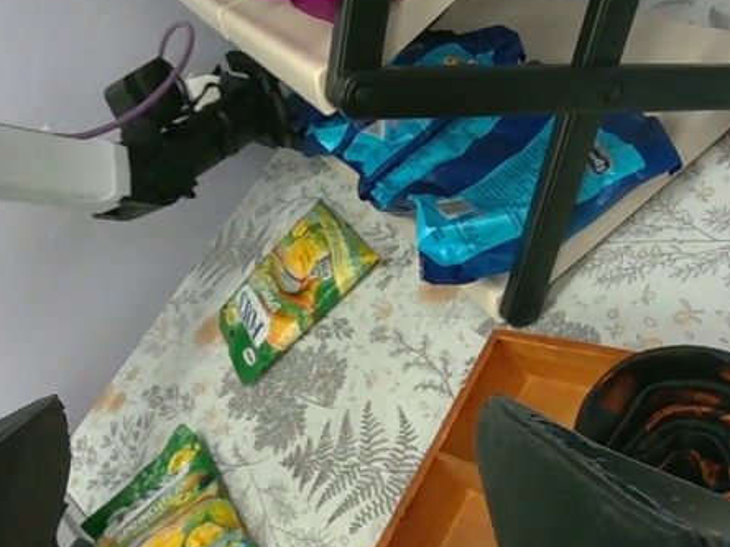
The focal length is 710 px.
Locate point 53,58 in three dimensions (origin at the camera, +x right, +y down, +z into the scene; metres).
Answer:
(-0.340, -0.235, 0.754)

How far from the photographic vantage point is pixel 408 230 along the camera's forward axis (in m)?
0.619

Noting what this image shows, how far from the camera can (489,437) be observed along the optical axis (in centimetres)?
14.3

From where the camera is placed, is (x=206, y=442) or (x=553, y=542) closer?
(x=553, y=542)

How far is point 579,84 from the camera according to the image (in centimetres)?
41.1

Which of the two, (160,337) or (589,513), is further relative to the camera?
(160,337)

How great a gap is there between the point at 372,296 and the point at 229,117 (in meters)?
0.246

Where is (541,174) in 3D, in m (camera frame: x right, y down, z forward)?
(0.106, -0.059, 0.457)

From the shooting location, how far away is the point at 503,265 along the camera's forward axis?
487 mm

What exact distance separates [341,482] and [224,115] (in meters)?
0.388

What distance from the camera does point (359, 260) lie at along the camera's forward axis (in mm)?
625

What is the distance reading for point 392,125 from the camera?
61.8 centimetres

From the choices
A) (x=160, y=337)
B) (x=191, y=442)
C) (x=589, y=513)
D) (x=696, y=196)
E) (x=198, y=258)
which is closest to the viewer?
(x=589, y=513)

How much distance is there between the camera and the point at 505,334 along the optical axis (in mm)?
443

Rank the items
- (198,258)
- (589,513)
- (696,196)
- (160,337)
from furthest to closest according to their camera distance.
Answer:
(198,258) > (160,337) > (696,196) > (589,513)

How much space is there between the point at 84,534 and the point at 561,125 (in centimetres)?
55.2

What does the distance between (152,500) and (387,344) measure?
9.42 inches

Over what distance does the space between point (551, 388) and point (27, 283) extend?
23.31 inches

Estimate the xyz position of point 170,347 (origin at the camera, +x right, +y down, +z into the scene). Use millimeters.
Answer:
(-217, 82, 767)

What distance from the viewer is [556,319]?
0.492m

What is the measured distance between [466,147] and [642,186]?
0.416 feet

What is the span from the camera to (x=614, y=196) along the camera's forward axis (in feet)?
1.558

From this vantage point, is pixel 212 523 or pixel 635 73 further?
pixel 212 523
